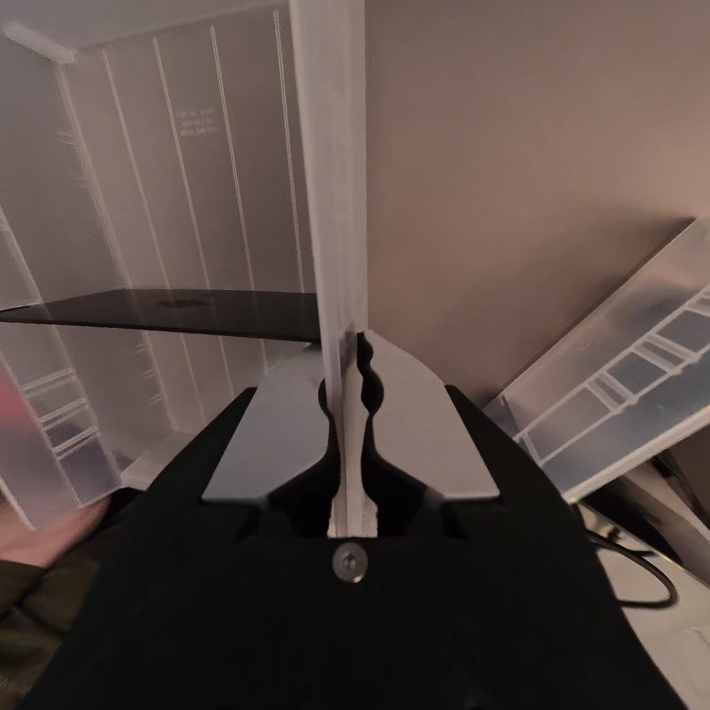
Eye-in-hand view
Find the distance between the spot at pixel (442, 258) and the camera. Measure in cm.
The depth is 18.0 centimeters.
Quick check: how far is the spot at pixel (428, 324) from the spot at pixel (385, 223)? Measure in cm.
Estimated: 6.9 centimeters.
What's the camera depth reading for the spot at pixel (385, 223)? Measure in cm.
Looks like 17.7 centimeters.
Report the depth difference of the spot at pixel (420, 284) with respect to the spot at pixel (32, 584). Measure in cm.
I'd say -14.1 centimeters.
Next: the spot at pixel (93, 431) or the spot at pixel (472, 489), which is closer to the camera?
The spot at pixel (472, 489) is closer to the camera.
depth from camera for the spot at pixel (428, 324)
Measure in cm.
Roughly 19.8 centimeters from the viewpoint.
